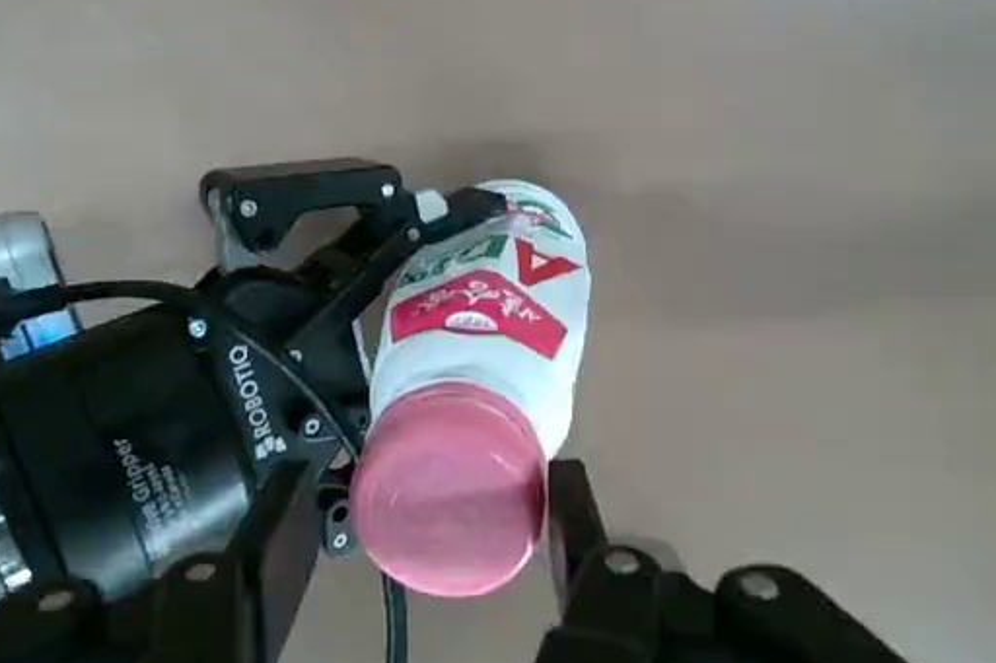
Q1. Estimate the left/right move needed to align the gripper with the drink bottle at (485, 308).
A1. It comes to 1.0 cm right.

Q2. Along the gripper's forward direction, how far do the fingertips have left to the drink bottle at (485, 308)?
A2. Around 4.1 cm to go.

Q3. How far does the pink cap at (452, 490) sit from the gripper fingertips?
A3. The pink cap at (452, 490) is 0.8 cm away.

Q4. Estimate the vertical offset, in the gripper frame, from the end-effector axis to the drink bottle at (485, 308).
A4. Shift 2.9 cm up.

